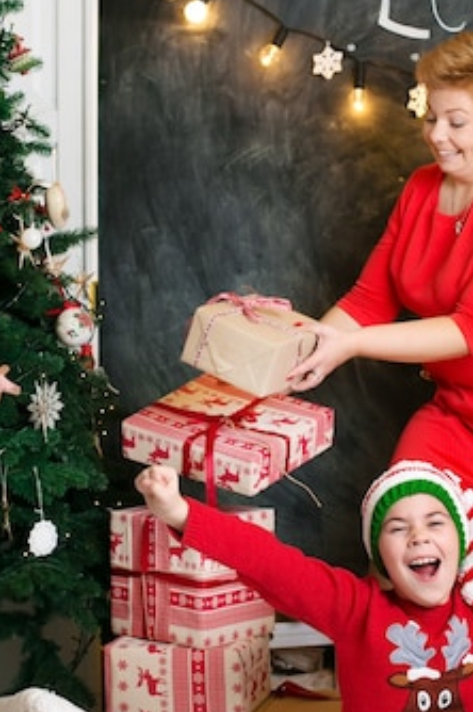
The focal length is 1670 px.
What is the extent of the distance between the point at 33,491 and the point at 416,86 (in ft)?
4.83

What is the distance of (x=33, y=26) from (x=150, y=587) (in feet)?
5.30

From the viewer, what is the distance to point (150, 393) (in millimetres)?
4409

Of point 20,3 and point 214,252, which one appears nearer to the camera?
point 20,3

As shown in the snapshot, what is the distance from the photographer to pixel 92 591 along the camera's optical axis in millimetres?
3725

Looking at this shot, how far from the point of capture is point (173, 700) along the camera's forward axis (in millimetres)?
3538

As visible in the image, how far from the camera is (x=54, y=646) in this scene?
3.84 metres

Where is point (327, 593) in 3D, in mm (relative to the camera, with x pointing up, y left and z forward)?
(-440, -168, 3101)

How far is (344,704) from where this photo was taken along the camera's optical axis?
10.3 feet

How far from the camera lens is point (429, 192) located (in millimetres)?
3920

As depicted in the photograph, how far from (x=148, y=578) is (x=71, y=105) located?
4.57 feet

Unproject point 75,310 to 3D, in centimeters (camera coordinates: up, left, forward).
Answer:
(10, 36, 373)

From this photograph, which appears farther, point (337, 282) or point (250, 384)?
point (337, 282)

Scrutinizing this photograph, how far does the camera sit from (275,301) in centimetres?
368

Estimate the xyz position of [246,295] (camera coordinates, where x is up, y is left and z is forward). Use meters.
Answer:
(0.15, -0.02, 4.00)

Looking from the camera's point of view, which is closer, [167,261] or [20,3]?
[20,3]

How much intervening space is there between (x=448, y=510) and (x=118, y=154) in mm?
1698

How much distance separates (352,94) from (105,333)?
899 millimetres

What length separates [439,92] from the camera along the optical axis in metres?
3.70

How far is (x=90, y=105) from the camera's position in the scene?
4387mm

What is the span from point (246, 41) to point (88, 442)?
1.19 m
